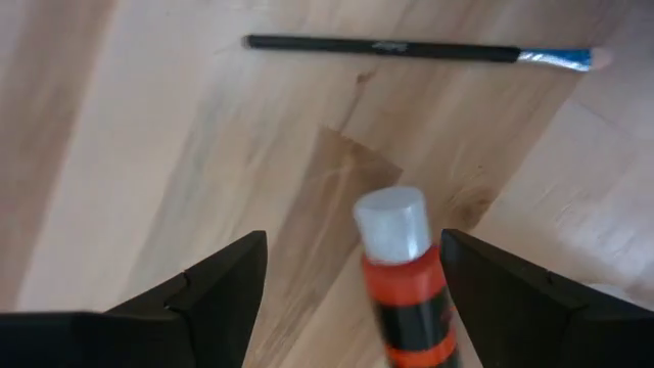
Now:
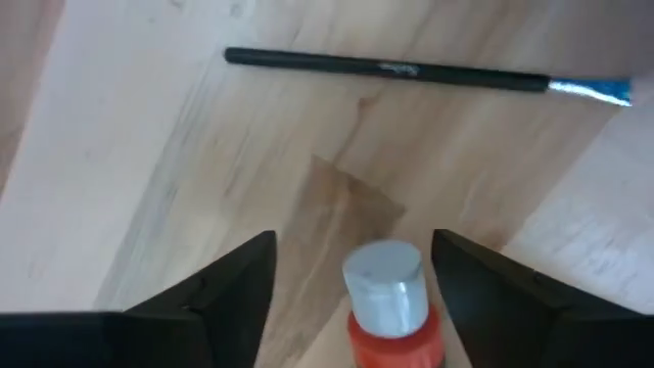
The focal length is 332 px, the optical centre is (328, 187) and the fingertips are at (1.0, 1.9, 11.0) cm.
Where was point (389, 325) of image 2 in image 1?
[398, 251]
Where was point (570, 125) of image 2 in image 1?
[541, 91]
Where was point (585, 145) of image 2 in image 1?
[556, 108]
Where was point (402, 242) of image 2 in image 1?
[404, 187]
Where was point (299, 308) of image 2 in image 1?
[314, 263]
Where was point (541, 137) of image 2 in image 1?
[516, 102]
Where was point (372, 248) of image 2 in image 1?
[378, 192]
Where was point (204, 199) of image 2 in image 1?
[228, 170]
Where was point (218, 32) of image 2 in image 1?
[237, 23]
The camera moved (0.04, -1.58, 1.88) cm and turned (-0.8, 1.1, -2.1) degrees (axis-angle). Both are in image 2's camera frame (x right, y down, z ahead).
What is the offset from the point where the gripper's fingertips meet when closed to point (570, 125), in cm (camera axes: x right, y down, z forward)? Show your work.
In image 1: (541, 91)
Lens distortion: small
Corrected for the turn = (541, 91) rotated by (0.8, -1.1, 2.1) degrees = (536, 95)
Shift in x = 536 - 570 = -34 px
Pixels from centre = 536 - 328 = 208 px
Depth = (focal length × move right - pixels from centre × move ahead) / shift = (332 × 0.04 - 208 × 1.88) / (-34) = (13.28 - 391.04) / (-34) = -377.76 / (-34) = 11.1 cm
Right of the camera = (x - centre x) × depth / focal length = (570 - 328) × 11.1 / 332 = 8.1 cm
Down from the camera = (y - centre y) × depth / focal length = (125 - 187) × 11.1 / 332 = -2.1 cm
Offset = (right, down, depth) - fingertips = (8.1, -2.1, 11.1) - (1.0, 1.9, 11.0) = (7.1, -4.0, 0.1) cm
Would the fingertips close on that exact spot? no
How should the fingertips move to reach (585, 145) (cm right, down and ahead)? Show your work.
In image 1: (556, 108)
Lens distortion: small
Corrected for the turn = (556, 108) rotated by (0.8, -1.1, 2.1) degrees = (550, 112)
Shift in x = 550 - 585 = -35 px
Pixels from centre = 550 - 328 = 222 px
Depth = (focal length × move right - pixels from centre × move ahead) / shift = (332 × 0.04 - 222 × 1.88) / (-35) = (13.28 - 417.36) / (-35) = -404.08 / (-35) = 11.5 cm
Right of the camera = (x - centre x) × depth / focal length = (585 - 328) × 11.5 / 332 = 8.9 cm
Down from the camera = (y - centre y) × depth / focal length = (145 - 187) × 11.5 / 332 = -1.5 cm
Offset = (right, down, depth) - fingertips = (8.9, -1.5, 11.5) - (1.0, 1.9, 11.0) = (7.9, -3.4, 0.5) cm
Would the fingertips close on that exact spot? no
